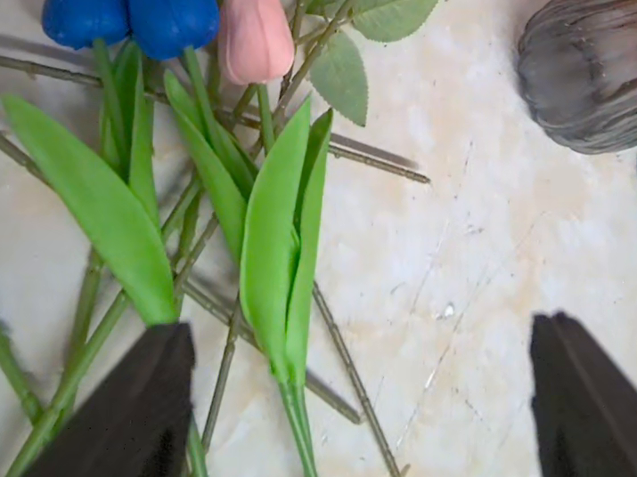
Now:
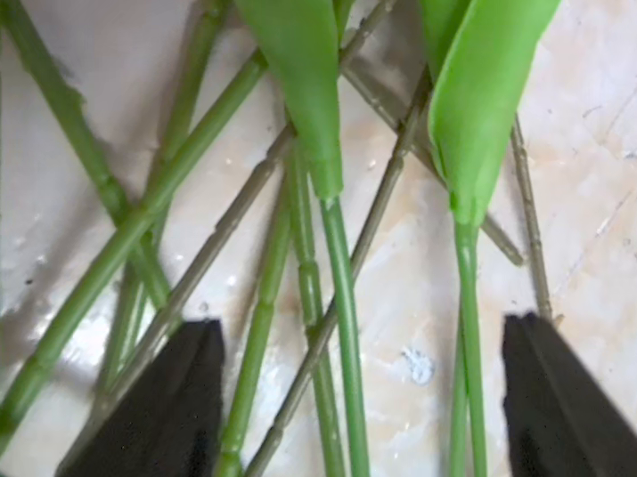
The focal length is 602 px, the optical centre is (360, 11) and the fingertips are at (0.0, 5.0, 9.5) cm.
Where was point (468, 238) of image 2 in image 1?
[292, 396]
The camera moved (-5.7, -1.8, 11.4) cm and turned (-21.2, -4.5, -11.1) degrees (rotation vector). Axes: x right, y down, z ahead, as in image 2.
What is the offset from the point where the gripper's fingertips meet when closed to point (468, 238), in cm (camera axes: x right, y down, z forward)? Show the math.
In image 1: (292, 396)
Lens distortion: small
With the camera's turn undone = (292, 396) rotated by (21.2, 4.5, 11.1) degrees = (303, 119)
Parallax in x = 303 - 468 = -165 px
Pixels from centre = 303 - 360 = -57 px
Depth = (focal length · move right - pixels from centre · move ahead) / parallax = (602 · (-5.7) - (-57) · 11.4) / (-165) = (-3431.4 - (-649.8)) / (-165) = -2781.6 / (-165) = 16.9 cm
Right of the camera ≈ 3.0 cm
Down from the camera ≈ 5.9 cm
From the fingertips = (right, down, depth) - fingertips = (3.0, 5.9, 16.9) - (0.0, 5.0, 9.5) = (3.0, 0.9, 7.4) cm
Between the fingers? no
